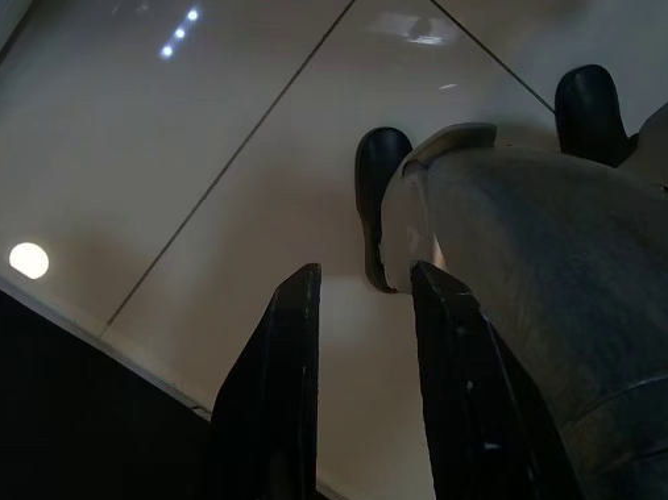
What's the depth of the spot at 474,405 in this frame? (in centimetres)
7.4 cm.

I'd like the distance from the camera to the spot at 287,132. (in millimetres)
600 mm.

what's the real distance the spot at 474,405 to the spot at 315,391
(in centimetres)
2.5 cm.

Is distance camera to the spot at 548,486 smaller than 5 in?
Yep.

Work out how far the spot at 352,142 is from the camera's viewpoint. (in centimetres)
60.4 cm.

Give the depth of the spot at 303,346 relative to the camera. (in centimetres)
8.4 cm.

